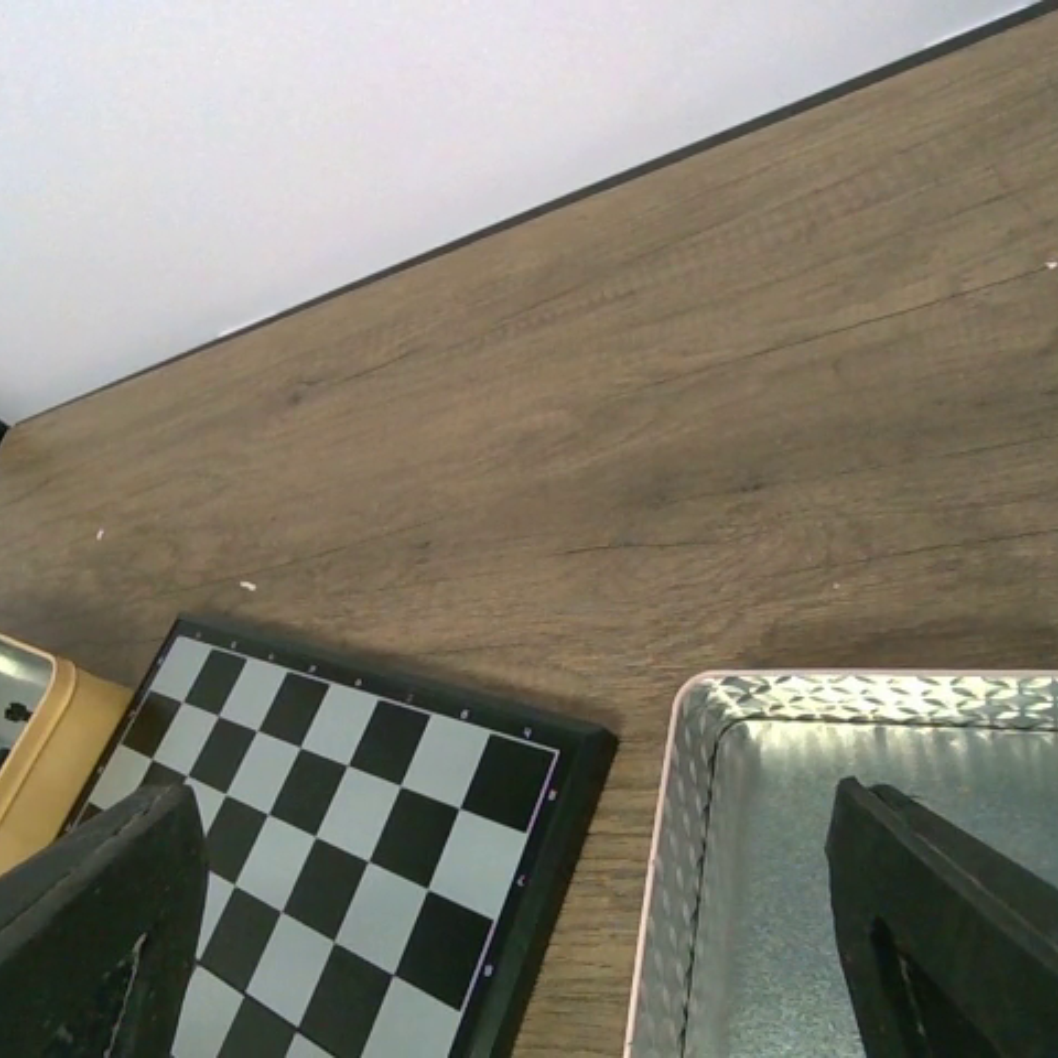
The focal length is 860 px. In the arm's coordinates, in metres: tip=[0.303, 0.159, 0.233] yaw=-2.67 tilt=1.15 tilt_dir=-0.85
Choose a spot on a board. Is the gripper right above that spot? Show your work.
Board: at (395, 821)
Spot straight below the gripper: (875, 1048)
Gap right in the picture ~ -0.162 m
Gap up in the picture ~ 0.086 m
Picture right, in the arm's axes = (cos(yaw), sin(yaw)) = (cos(-2.67), sin(-2.67)) = (-0.891, -0.454)
Picture up, in the arm's axes = (-sin(yaw), cos(yaw)) = (0.454, -0.891)
Move = gap right * picture right + gap up * picture up = -0.162 * (-0.891, -0.454) + 0.086 * (0.454, -0.891) = (0.183, -0.003) m
Target = tip + move = (0.303, 0.159) + (0.183, -0.003) = (0.486, 0.156) m
Length of the move = sqrt(0.183**2 + (-0.003)**2) = 0.183 m
Lined up (within 0.02 m)? 0.183 >= 0.02, so no
